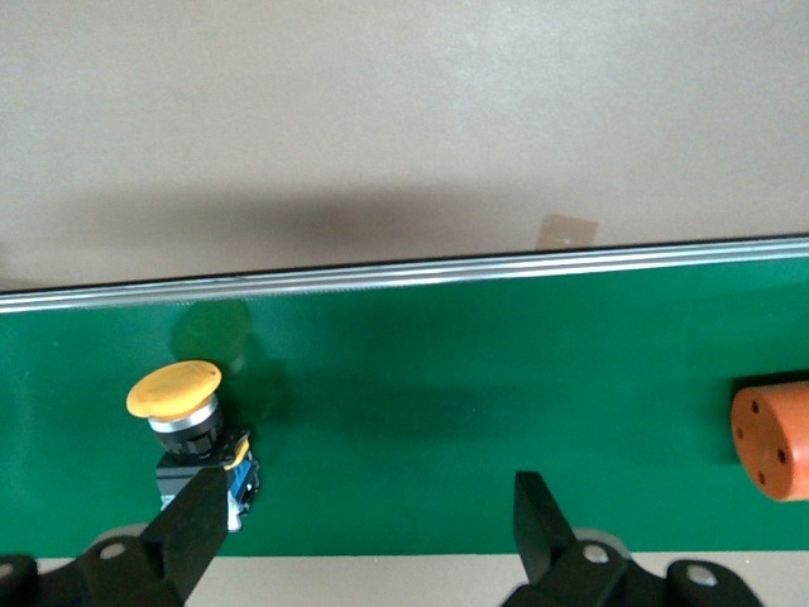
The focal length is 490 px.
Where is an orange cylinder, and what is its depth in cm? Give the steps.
Location: (767, 414)
Opposite edges: (769, 386), (769, 496)
Apparent size = 496 − 386 = 110 px
Real size ≈ 4.4 cm
Depth = focal length × real size ÷ apparent size = 490 × 4.4 ÷ 110 = 19.6 cm
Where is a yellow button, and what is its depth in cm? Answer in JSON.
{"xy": [178, 388], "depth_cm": 20.8}
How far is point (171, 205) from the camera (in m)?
0.276
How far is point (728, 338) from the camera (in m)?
0.203
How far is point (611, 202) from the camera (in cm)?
25.7
